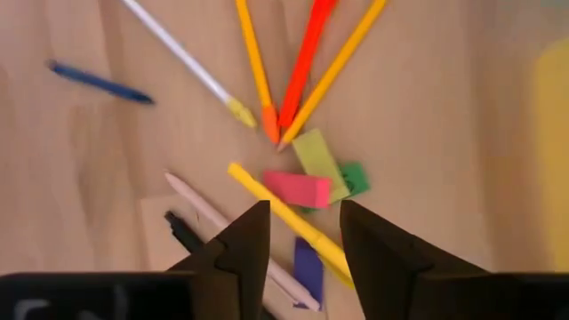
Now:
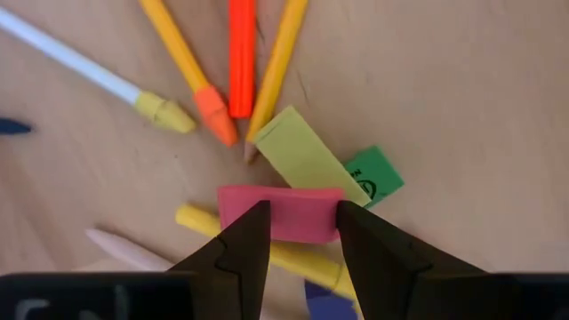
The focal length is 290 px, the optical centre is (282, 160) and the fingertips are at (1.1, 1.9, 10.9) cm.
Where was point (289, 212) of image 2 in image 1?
[300, 185]
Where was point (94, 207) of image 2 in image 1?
[175, 158]
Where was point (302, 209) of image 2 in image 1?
[308, 187]
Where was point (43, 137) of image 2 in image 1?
[158, 109]
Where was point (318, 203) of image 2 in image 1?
[318, 186]
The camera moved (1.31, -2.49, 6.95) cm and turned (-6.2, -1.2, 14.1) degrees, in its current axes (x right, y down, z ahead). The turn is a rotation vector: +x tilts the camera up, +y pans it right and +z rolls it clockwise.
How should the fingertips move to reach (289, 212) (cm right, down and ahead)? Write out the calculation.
Same point in image 1: (300, 185)
Lens distortion: small
Without the rotation = (300, 185) rotated by (6.2, 1.2, -14.1) degrees = (308, 148)
Parallax in y = 148 - 212 = -64 px
Pixels from centre = 148 - 160 = -12 px
Depth = (focal length * move down - pixels from centre * move ahead) / parallax = (290 * (-2.49) - (-12) * 6.95) / (-64) = (-722.1 - (-83.4)) / (-64) = -638.7 / (-64) = 10.0 cm
Right of the camera = (x - centre x) * depth / focal length = (289 - 282) * 10.0 / 290 = 0.2 cm
Down from the camera = (y - centre y) * depth / focal length = (212 - 160) * 10.0 / 290 = 1.8 cm
Offset = (right, down, depth) - fingertips = (0.2, 1.8, 10.0) - (1.1, 1.9, 10.9) = (-0.9, -0.1, -0.9) cm
If I closed now, would that point be between the fingertips? yes
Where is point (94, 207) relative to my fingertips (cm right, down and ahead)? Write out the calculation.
Same point in image 1: (175, 158)
Lens distortion: small
Without the rotation = (175, 158) rotated by (6.2, 1.2, -14.1) degrees = (181, 152)
Parallax in x = 181 - 94 = 87 px
Pixels from centre = 181 - 282 = -101 px
Depth = (focal length * move right - pixels from centre * move ahead) / parallax = (290 * 1.31 - (-101) * 6.95) / 87 = (379.9 - (-701.95)) / 87 = 1081.85 / 87 = 12.4 cm
Right of the camera = (x - centre x) * depth / focal length = (94 - 282) * 12.4 / 290 = -8.0 cm
Down from the camera = (y - centre y) * depth / focal length = (207 - 160) * 12.4 / 290 = 2.0 cm
Offset = (right, down, depth) - fingertips = (-8.0, 2.0, 12.4) - (1.1, 1.9, 10.9) = (-9.1, 0.1, 1.5) cm
If I closed now, would that point be between the fingertips? no
